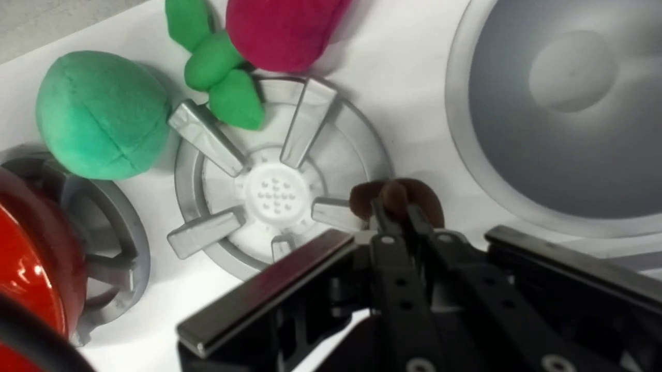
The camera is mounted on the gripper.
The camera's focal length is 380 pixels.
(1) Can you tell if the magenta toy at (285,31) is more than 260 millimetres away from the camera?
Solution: No.
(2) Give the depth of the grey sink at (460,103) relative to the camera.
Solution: 194 millimetres.
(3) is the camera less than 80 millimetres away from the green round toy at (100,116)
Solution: No.
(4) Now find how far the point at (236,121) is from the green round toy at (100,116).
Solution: 63 millimetres.
